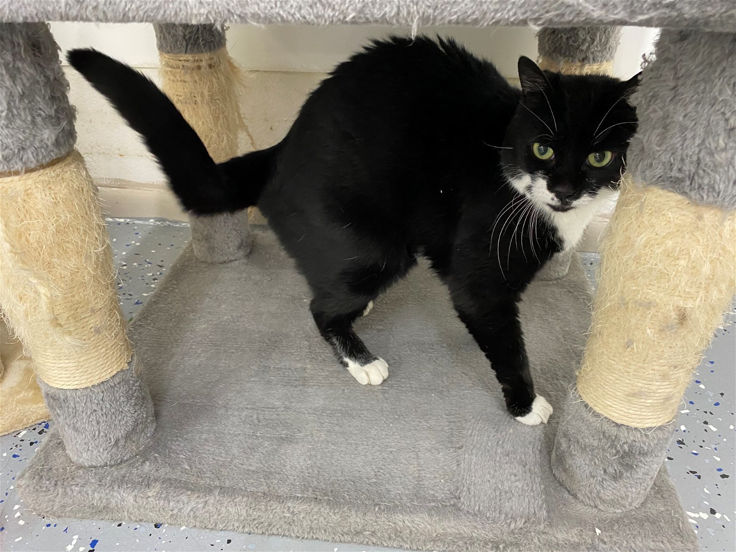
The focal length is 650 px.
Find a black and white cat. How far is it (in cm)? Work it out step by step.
Pixel: (413, 182)
Endpoints: (73, 63), (603, 204)
Apparent size = sqrt((603 - 73)^2 + (204 - 63)^2) = 548 px
True size: about 56.9 cm
Depth = focal length * true size / apparent size = 650 * 56.9 / 548 = 67.5 cm
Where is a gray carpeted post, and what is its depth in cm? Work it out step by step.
Pixel: (209, 117)
Endpoints: (191, 25), (229, 259)
Apparent size = sqrt((229 - 191)^2 + (259 - 25)^2) = 237 px
True size: about 31.0 cm
Depth = focal length * true size / apparent size = 650 * 31.0 / 237 = 85.0 cm
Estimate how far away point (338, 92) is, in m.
0.675
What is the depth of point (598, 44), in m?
0.777
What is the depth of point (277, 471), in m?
0.655
